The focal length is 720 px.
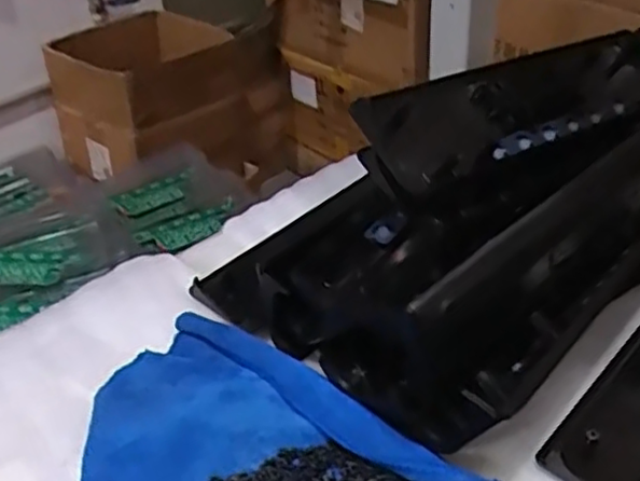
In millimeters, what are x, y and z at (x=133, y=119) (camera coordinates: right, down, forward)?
(-374, -243, 1471)

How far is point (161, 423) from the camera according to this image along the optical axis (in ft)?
1.222

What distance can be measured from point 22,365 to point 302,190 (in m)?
0.223

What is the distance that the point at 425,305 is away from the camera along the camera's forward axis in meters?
0.296

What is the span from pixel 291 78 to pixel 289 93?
2.04 inches

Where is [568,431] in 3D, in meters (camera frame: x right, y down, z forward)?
(0.126, 0.097, 0.358)

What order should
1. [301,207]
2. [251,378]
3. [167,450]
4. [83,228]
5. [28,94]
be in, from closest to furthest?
[167,450]
[251,378]
[301,207]
[83,228]
[28,94]

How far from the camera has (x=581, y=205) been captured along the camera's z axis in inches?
13.44

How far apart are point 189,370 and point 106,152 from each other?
1.220 m

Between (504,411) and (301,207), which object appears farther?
(301,207)

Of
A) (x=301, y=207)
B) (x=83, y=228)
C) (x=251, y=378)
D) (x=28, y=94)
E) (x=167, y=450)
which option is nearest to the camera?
(x=167, y=450)

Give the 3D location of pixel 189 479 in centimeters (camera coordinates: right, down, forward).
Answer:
(-6.4, 11.6, 35.1)

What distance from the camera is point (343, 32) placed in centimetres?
158.7

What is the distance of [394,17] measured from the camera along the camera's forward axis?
146.9 cm

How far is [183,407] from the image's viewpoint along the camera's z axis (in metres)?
0.382

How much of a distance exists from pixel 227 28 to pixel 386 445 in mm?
1418

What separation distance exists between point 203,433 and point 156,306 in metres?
0.103

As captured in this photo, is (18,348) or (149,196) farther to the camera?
(149,196)

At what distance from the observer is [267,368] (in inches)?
15.88

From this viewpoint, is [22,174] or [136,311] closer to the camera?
[136,311]

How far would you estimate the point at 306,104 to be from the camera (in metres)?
1.751

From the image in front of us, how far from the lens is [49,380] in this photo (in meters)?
0.417

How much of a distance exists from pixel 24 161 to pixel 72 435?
137.7 centimetres
